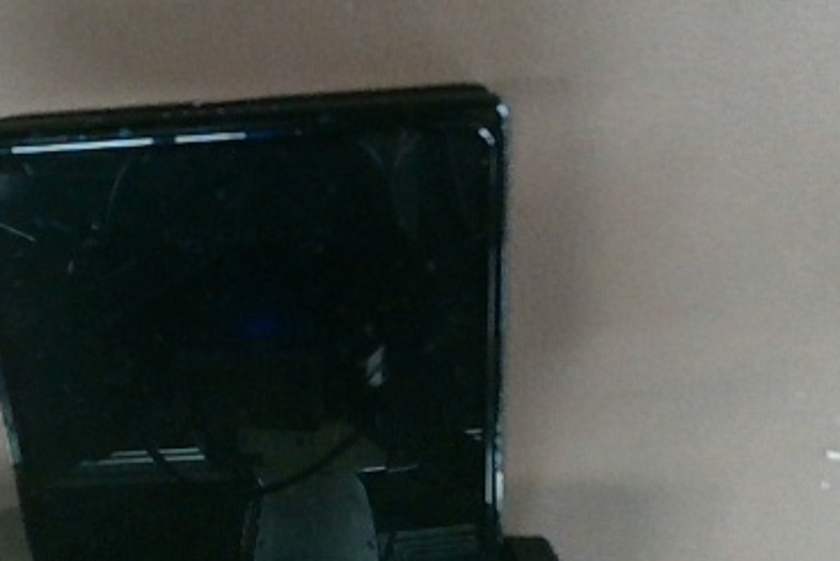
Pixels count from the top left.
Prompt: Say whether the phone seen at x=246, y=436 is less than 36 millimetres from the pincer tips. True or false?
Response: false

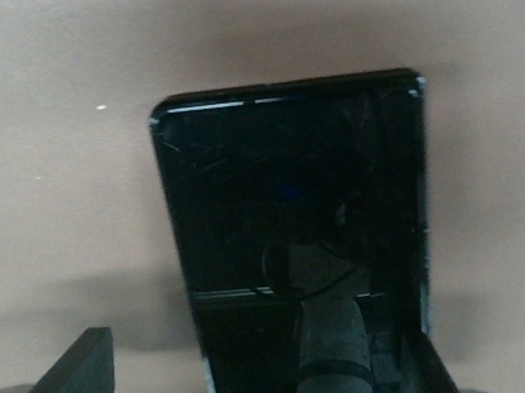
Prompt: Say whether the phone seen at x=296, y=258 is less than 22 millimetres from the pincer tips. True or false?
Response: false

